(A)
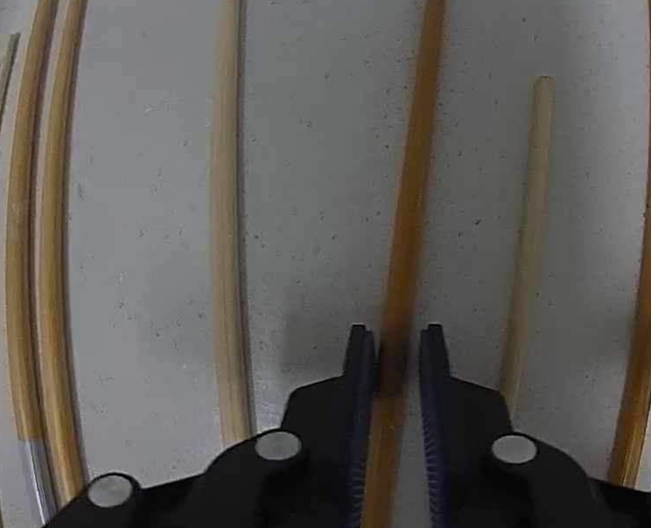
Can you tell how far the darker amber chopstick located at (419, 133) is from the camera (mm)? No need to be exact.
133 mm from the camera.
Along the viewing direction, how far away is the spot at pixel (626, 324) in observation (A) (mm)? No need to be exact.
That's 123 mm.
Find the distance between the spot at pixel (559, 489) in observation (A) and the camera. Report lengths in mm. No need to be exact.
68 mm from the camera.
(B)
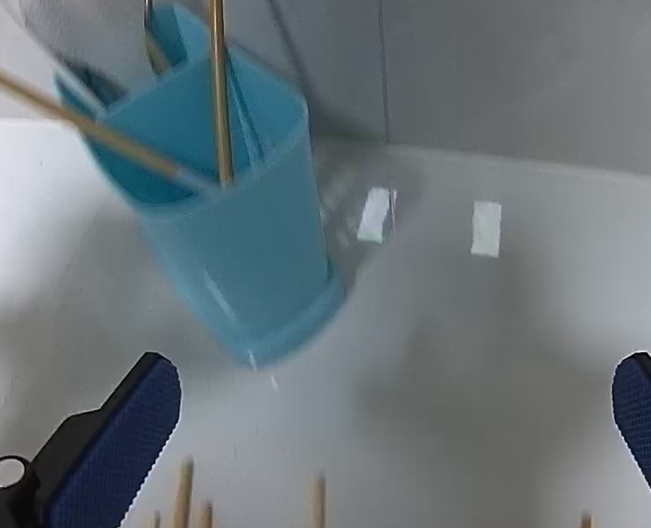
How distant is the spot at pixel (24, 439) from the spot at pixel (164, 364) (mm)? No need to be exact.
They're about 246 mm apart.
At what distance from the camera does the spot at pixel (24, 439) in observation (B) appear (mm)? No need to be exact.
281 mm from the camera.
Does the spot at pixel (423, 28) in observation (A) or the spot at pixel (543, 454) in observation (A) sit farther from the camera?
The spot at pixel (423, 28) in observation (A), by depth.
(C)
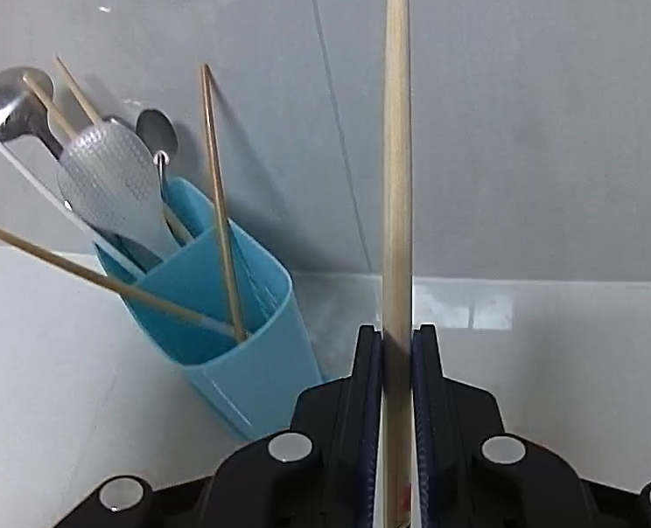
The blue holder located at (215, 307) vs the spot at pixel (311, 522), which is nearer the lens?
That's the spot at pixel (311, 522).
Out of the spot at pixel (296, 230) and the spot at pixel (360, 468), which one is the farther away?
The spot at pixel (296, 230) is farther.
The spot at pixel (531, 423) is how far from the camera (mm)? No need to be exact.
It's roughly 333 mm from the lens.
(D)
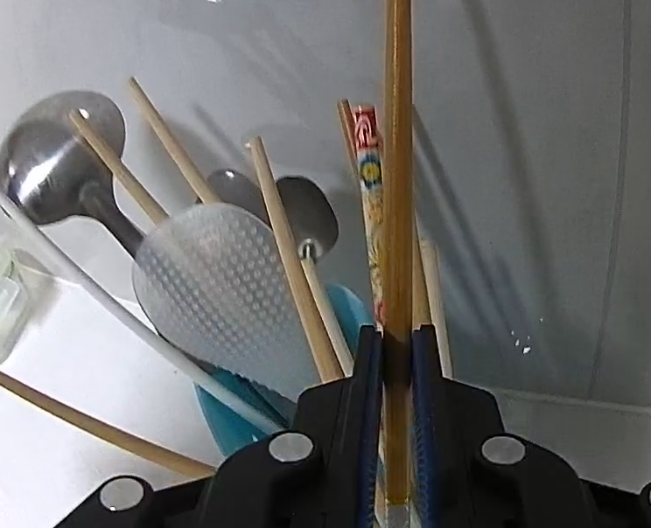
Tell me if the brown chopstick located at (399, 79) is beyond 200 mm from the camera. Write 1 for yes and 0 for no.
0
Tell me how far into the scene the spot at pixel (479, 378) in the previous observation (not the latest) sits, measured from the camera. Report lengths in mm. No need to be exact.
Roughly 365 mm.
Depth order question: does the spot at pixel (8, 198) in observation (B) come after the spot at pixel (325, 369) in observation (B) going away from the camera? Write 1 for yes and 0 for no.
1
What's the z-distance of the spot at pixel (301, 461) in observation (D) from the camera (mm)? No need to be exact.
It's 80 mm away.
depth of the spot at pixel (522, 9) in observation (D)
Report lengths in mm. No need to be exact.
Estimated at 137 mm.
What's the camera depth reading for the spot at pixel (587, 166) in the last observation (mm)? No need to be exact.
The camera is 169 mm from the spot at pixel (587, 166) in the last observation.
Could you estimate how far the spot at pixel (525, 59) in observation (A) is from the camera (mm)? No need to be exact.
Around 130 mm.
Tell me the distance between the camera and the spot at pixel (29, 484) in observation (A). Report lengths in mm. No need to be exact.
About 144 mm.
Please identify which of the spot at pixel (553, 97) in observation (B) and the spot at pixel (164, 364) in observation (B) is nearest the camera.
The nearer one is the spot at pixel (164, 364) in observation (B).
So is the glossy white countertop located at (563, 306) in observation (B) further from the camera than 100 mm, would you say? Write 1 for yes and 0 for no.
1
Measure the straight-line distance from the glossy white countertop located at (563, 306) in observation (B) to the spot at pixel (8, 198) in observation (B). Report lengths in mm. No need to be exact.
They're about 425 mm apart.
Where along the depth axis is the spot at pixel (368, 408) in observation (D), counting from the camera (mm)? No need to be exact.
Roughly 98 mm from the viewpoint.
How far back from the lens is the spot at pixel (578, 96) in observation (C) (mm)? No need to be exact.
274 mm from the camera.
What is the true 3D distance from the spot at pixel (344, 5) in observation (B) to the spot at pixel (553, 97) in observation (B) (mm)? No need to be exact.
About 134 mm.
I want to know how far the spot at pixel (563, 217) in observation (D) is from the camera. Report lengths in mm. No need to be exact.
Estimated at 191 mm.
